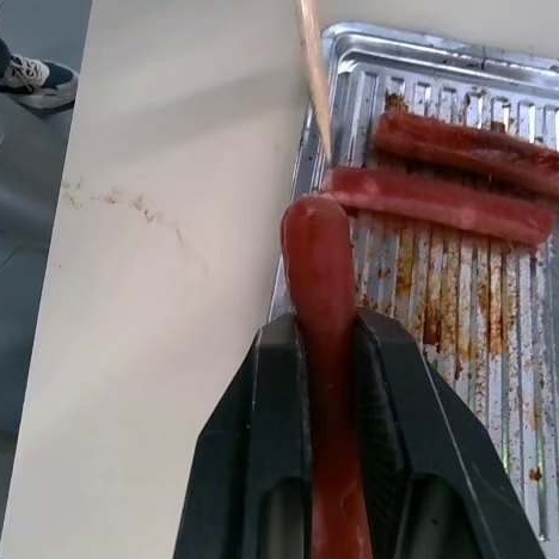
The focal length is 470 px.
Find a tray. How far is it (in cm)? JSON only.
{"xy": [533, 335], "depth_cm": 19.2}
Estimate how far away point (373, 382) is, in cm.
7.0
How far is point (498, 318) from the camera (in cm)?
19.4
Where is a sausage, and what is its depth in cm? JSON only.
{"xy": [411, 136], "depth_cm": 19.8}
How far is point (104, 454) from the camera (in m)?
0.16
